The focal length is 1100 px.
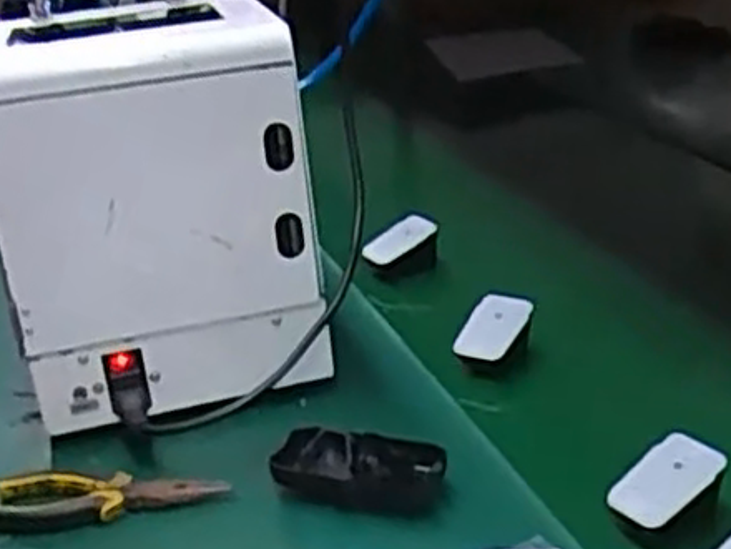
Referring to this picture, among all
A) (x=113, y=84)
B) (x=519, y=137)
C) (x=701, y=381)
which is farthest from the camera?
(x=519, y=137)

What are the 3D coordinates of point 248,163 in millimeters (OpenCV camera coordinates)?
(-80, -76, 761)

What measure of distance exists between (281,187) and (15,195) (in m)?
0.176

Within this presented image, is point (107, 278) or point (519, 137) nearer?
point (107, 278)

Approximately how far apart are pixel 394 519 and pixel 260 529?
8.8cm

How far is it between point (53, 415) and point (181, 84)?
260 mm

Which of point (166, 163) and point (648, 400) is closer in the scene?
point (166, 163)

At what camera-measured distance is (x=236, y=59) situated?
0.718m

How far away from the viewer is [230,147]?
74.9 centimetres

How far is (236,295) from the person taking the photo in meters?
0.794

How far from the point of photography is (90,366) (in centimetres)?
78.9

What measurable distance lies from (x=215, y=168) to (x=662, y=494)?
36.1 centimetres

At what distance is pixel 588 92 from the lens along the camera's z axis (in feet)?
5.514

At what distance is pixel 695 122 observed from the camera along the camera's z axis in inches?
55.59

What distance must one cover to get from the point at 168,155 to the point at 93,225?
0.231 feet

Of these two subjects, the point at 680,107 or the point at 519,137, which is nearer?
the point at 680,107

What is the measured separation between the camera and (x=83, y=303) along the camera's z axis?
768 millimetres

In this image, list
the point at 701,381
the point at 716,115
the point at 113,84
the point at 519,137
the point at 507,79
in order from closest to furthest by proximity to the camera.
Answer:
the point at 113,84 → the point at 701,381 → the point at 716,115 → the point at 507,79 → the point at 519,137

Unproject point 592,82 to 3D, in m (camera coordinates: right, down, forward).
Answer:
(0.344, -0.291, 1.673)

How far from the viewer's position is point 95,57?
28.13 inches

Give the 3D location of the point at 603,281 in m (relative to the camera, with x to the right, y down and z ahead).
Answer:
(0.225, 0.007, 1.034)

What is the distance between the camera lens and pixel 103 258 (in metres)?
0.760

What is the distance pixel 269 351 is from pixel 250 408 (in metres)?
0.047
